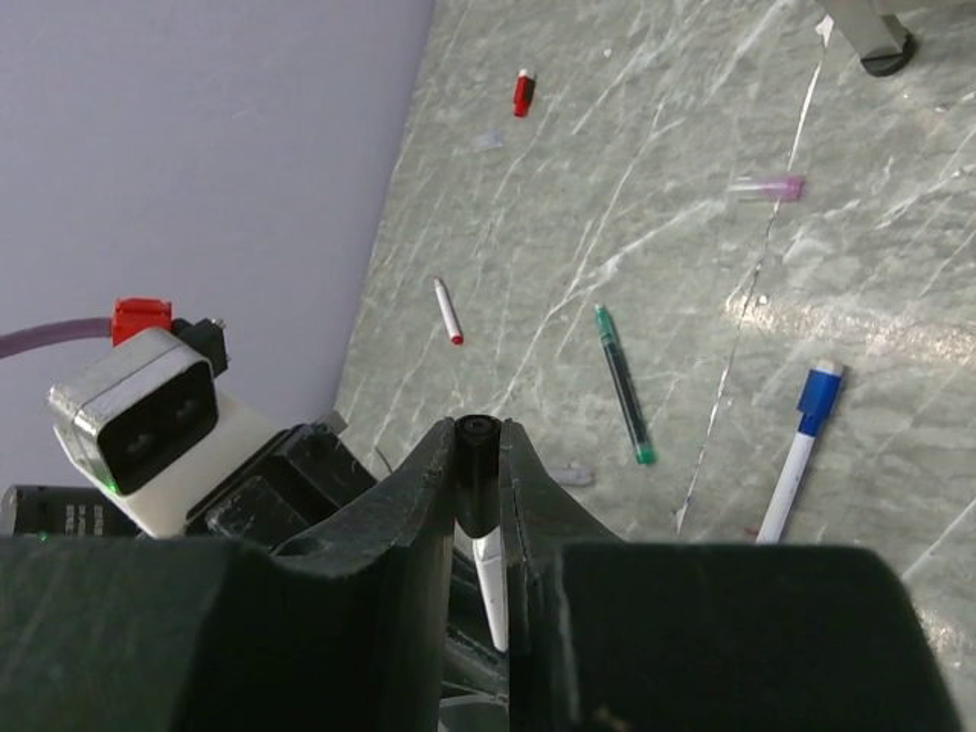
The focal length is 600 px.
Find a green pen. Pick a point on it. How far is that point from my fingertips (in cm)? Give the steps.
Where the fingertips would meet: at (477, 437), depth: about 14.9 cm
Green pen: at (624, 383), depth: about 40.2 cm
Forward = object depth - fingertip depth = 40.2 - 14.9 = 25.3 cm
Right of the fingertips: about 8.9 cm
Down from the fingertips: about -0.5 cm
Total distance = sqrt(forward^2 + right^2 + down^2) = sqrt(25.3^2 + 8.9^2 + (-0.5)^2) = 26.8 cm
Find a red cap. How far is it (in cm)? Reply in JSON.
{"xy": [522, 92], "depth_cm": 53.3}
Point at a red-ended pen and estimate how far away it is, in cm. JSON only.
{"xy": [446, 313], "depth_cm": 57.9}
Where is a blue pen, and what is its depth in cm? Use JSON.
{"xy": [801, 449], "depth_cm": 30.4}
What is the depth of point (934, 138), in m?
0.29
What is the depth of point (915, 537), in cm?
26.8
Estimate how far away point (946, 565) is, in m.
0.26
